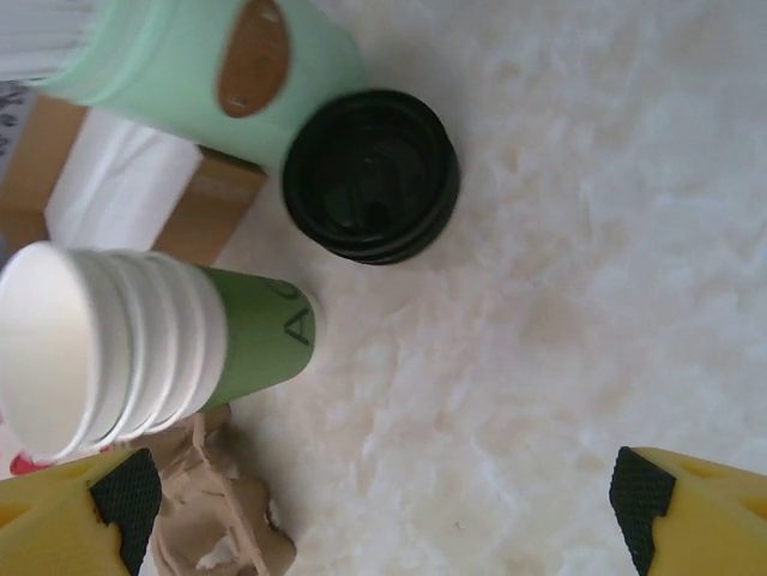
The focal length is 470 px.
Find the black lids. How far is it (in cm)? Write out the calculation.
Pixel: (373, 177)
Opposite edges: (324, 248), (424, 104)
Apparent size = √((424 − 324)² + (248 − 104)²) = 175 px
Physical size ≈ 9.2 cm
Distance from the camera = focal length × physical size ÷ apparent size = 470 × 9.2 ÷ 175 = 24.7 cm
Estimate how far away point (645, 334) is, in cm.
21.9
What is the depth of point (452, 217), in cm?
26.8
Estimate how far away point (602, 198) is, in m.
0.230
